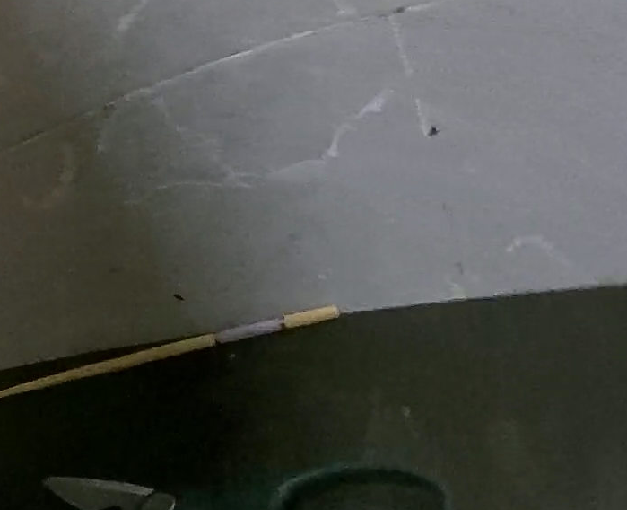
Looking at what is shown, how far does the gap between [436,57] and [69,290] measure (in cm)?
26.1

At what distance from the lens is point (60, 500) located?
289 millimetres

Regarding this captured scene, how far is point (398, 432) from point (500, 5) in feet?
0.615

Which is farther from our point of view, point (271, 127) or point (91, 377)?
point (91, 377)

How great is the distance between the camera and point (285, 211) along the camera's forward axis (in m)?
0.343

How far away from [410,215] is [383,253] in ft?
0.084

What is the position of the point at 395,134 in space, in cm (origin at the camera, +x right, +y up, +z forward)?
(3.7, 5.8, 31.0)

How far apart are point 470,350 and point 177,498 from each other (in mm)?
145

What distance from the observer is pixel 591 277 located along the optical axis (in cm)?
31.4

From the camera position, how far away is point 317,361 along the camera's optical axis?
1.065 ft

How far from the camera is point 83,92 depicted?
33.7 centimetres

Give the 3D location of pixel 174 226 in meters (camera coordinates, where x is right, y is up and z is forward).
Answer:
(-0.076, 0.017, 0.365)

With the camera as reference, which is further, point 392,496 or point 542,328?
point 542,328

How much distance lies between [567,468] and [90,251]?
0.961 feet

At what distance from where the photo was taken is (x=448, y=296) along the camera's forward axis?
339 mm

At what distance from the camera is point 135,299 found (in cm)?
39.5

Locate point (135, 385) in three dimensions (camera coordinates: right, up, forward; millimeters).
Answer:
(-100, -70, 362)

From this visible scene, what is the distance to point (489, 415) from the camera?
252mm

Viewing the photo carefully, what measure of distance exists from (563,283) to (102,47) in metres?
0.260

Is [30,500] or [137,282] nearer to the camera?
[30,500]

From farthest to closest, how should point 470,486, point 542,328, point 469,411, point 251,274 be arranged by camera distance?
point 251,274
point 542,328
point 469,411
point 470,486

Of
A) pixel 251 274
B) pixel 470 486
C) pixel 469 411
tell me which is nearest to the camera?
pixel 470 486

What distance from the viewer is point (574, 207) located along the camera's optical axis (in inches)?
11.87
